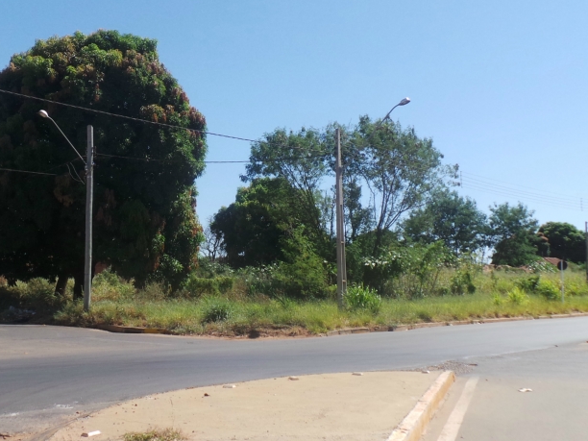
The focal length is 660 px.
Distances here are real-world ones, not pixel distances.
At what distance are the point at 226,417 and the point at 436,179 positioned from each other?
32809 millimetres

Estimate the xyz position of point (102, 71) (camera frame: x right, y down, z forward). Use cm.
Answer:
(-800, -623, 2674)

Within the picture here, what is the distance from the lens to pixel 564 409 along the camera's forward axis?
8826 millimetres

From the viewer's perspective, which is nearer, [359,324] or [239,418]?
[239,418]

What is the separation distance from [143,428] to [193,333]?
1361cm

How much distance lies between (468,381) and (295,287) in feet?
66.8

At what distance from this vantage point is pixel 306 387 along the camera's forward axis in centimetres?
933

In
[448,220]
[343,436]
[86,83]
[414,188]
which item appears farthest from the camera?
[448,220]

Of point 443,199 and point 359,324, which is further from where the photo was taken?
point 443,199

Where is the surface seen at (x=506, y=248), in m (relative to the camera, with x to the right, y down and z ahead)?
(22.92, 3.00, 73.61)

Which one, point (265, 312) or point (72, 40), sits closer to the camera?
point (265, 312)

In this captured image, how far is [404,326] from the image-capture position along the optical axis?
22912 mm

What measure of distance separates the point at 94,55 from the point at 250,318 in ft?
44.0

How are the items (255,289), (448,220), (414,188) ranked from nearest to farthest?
1. (255,289)
2. (414,188)
3. (448,220)

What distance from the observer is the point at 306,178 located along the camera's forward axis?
38826 millimetres

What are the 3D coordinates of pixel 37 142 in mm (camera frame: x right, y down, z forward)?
(-10231, -3114, 25406)

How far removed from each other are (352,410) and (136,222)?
19.6m

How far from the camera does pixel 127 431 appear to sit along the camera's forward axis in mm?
6305

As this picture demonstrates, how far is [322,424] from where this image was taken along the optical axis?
22.5 feet

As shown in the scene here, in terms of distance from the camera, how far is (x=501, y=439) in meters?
7.14

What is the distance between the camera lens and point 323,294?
3067cm

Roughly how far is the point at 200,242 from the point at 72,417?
23.0 m

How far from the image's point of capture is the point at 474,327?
23.8 m
